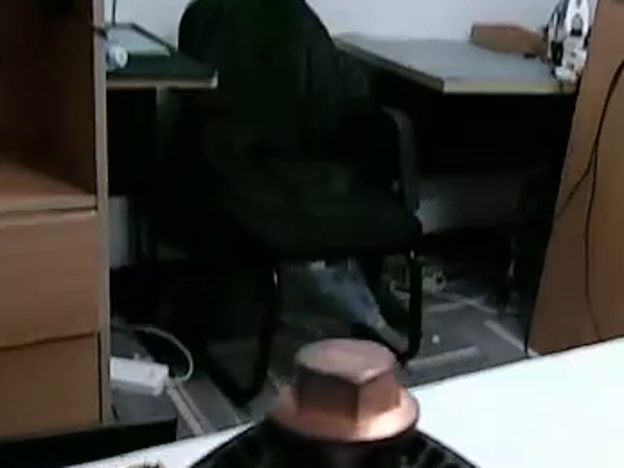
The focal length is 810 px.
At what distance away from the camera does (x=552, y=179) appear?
241.0 cm

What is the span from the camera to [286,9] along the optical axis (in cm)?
210.1

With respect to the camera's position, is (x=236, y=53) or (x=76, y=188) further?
(x=236, y=53)

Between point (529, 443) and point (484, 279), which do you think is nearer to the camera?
point (529, 443)

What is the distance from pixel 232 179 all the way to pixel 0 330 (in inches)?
30.62

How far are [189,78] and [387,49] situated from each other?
83.4cm

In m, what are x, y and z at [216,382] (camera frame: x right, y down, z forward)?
(-0.230, 0.359, 1.965)

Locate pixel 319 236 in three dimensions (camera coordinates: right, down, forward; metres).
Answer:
(0.016, 0.006, 1.769)

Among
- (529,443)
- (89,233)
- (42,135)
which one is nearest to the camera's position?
(529,443)

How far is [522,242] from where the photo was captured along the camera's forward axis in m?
2.54

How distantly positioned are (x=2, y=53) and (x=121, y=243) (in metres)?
0.72

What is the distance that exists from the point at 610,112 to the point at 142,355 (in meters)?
1.29

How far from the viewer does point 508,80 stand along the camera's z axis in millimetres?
2026

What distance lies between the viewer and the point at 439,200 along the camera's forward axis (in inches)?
101.13

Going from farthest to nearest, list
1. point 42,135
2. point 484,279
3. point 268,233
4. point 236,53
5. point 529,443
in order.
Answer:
point 484,279 → point 236,53 → point 268,233 → point 42,135 → point 529,443

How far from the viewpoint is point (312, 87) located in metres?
2.09

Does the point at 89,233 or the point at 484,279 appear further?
the point at 484,279

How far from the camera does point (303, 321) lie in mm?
2182

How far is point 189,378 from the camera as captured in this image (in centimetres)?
198.0

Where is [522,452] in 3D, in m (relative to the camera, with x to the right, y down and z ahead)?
(0.151, 0.157, 0.565)

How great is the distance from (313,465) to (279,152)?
77.04 inches

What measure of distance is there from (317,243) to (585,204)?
2.482 feet

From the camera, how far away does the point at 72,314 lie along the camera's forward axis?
123.4cm
